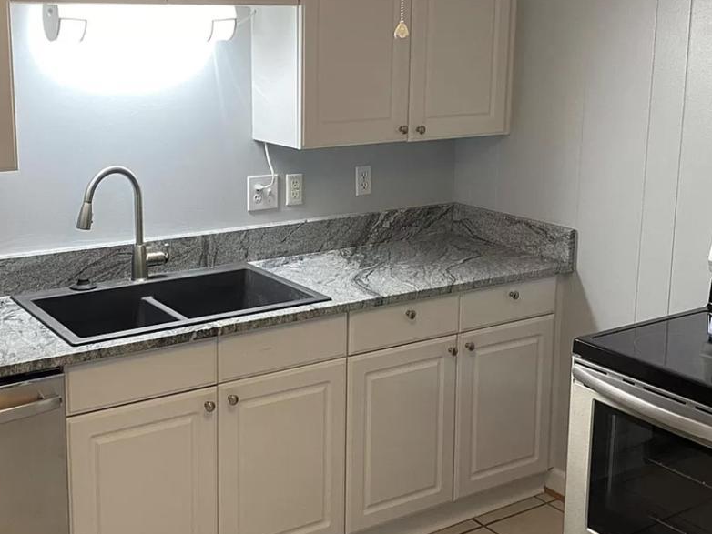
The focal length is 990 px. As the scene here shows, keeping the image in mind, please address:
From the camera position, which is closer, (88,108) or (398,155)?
(88,108)

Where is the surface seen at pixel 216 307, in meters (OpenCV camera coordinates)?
(-0.44, 0.13, 3.12)

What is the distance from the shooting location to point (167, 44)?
295 cm

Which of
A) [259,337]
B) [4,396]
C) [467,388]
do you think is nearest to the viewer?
[4,396]

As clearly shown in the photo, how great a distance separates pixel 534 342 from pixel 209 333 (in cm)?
123

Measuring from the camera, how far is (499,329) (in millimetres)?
3213

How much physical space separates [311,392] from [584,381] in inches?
29.7

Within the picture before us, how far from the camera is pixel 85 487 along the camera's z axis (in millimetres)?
2477

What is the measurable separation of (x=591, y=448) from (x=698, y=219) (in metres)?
0.80

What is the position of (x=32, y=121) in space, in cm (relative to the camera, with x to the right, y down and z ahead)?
(-92, -41, 276)

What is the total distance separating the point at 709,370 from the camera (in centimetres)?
238

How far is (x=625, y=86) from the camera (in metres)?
3.06

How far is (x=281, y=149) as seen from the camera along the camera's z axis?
10.8 feet

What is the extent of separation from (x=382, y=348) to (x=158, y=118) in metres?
0.97

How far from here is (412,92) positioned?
315cm

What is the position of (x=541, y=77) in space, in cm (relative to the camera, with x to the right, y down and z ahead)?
(62, -63, 332)

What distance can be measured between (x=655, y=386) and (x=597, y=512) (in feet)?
1.33

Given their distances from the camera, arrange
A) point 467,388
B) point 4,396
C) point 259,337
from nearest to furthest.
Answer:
1. point 4,396
2. point 259,337
3. point 467,388

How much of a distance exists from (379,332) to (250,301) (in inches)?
18.3

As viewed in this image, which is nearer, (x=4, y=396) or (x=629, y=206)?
(x=4, y=396)

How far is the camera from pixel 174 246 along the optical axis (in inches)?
120

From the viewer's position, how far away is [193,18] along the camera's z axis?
2.90 m

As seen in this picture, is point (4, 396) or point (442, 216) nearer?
point (4, 396)
